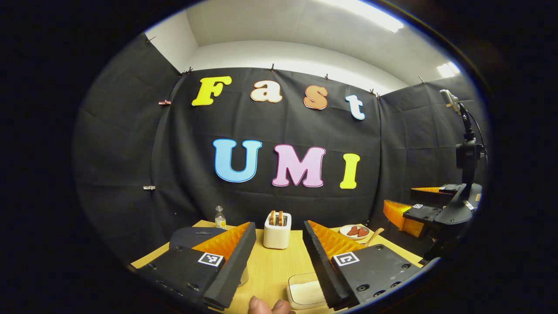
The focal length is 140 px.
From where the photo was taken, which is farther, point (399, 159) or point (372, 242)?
point (399, 159)

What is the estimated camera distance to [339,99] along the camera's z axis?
3.265 feet

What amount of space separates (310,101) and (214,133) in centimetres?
74.9

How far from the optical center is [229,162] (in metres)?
0.890

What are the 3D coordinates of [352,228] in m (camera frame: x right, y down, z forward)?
(0.454, 0.510, 0.744)

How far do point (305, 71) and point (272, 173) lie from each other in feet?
3.508

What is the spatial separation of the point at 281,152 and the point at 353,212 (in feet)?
2.611

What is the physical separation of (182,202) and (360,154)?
143.6cm

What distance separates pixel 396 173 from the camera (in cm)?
79.5

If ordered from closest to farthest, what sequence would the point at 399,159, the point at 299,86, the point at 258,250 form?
1. the point at 258,250
2. the point at 399,159
3. the point at 299,86

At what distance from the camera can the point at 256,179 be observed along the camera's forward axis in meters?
0.907

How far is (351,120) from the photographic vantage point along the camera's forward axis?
99.4 centimetres

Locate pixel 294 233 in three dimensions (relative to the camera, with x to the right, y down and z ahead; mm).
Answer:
(75, 520, 781)

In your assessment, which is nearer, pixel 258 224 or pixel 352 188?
pixel 258 224

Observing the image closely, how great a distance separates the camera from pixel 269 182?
3.007 ft

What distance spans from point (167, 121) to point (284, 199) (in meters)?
1.156

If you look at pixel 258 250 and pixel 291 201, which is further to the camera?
pixel 291 201

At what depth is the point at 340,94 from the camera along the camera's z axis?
0.997 meters

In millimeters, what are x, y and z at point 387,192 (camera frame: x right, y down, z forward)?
(808, 286, 843)

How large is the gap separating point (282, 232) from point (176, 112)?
1213mm

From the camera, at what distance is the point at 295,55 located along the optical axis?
3.516 feet

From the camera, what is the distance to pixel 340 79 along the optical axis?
105.1cm

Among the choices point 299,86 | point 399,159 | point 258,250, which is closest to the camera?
point 258,250
